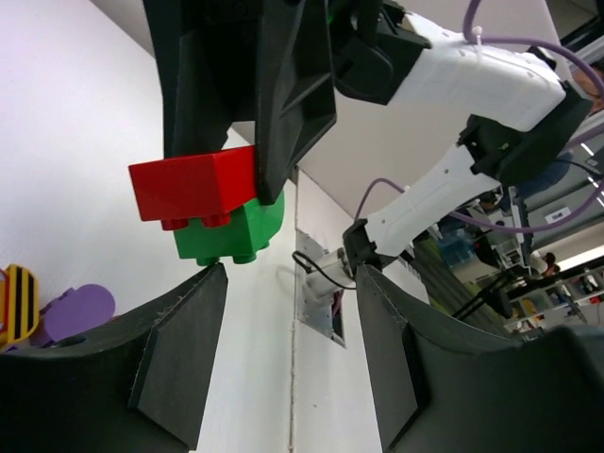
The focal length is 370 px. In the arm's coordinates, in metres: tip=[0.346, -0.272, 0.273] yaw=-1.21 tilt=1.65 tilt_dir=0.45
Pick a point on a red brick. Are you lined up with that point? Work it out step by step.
Red brick: pixel (193, 184)
Going straight down, the gripper lands at: (39, 435)
Offset right in the image ≈ -0.052 m (measured in the arm's xy plane; from this camera angle, the point appears right of the landing spot)
Offset up in the image ≈ -0.002 m
Image right, in the arm's axes = (cos(yaw), sin(yaw)) = (cos(-1.21), sin(-1.21)) = (0.353, -0.936)
Image up, in the arm's axes = (-sin(yaw), cos(yaw)) = (0.936, 0.353)
Move = offset right × image right + offset up × image up = -0.052 × (0.353, -0.936) + (-0.002) × (0.936, 0.353) = (-0.020, 0.048) m
Goal = tip + move = (0.346, -0.272) + (-0.020, 0.048) = (0.326, -0.224) m
Length of the move = √((-0.020)² + 0.048²) = 0.052 m
Lined up (within 0.02 m)? 0.052 ≥ 0.02, so no
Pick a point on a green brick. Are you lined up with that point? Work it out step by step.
Green brick: pixel (234, 231)
Going straight down, the gripper lands at: (39, 435)
Offset right in the image ≈ -0.029 m (measured in the arm's xy plane; from this camera angle, the point appears right of the landing spot)
Offset up in the image ≈ -0.001 m
Image right, in the arm's axes = (cos(yaw), sin(yaw)) = (cos(-1.21), sin(-1.21)) = (0.353, -0.936)
Image up, in the arm's axes = (-sin(yaw), cos(yaw)) = (0.936, 0.353)
Move = offset right × image right + offset up × image up = -0.029 × (0.353, -0.936) + (-0.001) × (0.936, 0.353) = (-0.011, 0.027) m
Goal = tip + move = (0.346, -0.272) + (-0.011, 0.027) = (0.335, -0.245) m
Length of the move = √((-0.011)² + 0.027²) = 0.029 m
Lined up (within 0.02 m)? 0.029 ≥ 0.02, so no
